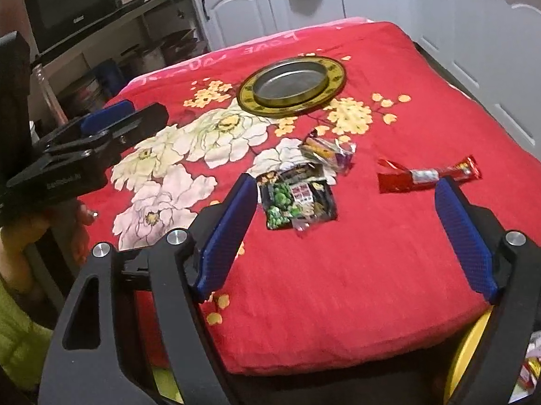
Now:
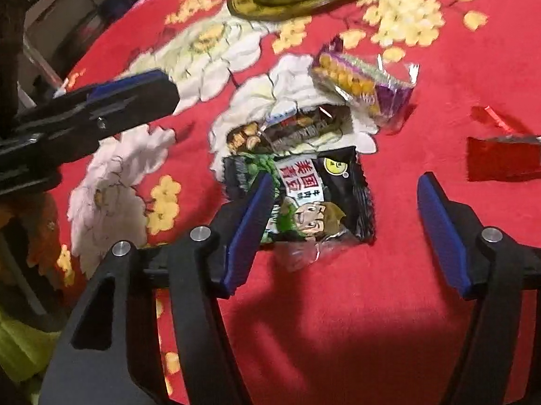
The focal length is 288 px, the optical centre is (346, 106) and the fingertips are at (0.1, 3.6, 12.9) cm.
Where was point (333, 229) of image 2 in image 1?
[318, 213]
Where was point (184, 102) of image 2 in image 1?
[218, 161]
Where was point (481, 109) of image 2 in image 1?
[383, 160]
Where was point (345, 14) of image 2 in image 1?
[317, 115]
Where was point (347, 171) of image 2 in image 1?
[323, 189]
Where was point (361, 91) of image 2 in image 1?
[328, 156]
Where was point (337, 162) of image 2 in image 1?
[319, 184]
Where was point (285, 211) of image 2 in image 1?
[295, 207]
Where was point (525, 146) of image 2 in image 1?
[404, 175]
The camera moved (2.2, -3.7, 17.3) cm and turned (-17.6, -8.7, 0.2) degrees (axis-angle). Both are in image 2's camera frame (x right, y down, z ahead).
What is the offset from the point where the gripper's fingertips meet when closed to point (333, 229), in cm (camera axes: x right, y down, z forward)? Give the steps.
In image 1: (318, 213)
Lens distortion: small
Corrected for the turn = (318, 213) rotated by (17.6, 8.7, -0.2) degrees = (363, 120)
Parallax in y = 120 − 229 = -109 px
Pixels from centre = 120 − 106 = 14 px
Depth = (focal length × move down − pixels from centre × move ahead) ÷ parallax = (288 × (-3.7) − 14 × 17.3) ÷ (-109) = (-1065.6 − 242.2) ÷ (-109) = -1307.8 ÷ (-109) = 12.0 cm
Right of the camera ≈ -0.6 cm
Down from the camera ≈ 5.5 cm
From the fingertips = (right, down, depth) − fingertips = (-0.6, 5.5, 12.0) − (0.1, 3.6, 12.9) = (-0.7, 1.9, -0.9) cm
Would closing now pinch that exact spot? maybe
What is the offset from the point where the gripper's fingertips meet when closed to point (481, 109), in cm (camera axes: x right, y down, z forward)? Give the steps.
In image 1: (383, 160)
Lens distortion: too large to triangulate
Depth by eye ≈ 12.4 cm
Right of the camera ≈ 6.3 cm
Down from the camera ≈ 0.1 cm
From the fingertips = (right, down, depth) − fingertips = (6.3, 0.1, 12.4) − (0.1, 3.6, 12.9) = (6.2, -3.5, -0.5) cm
Would closing now pinch that exact spot? no
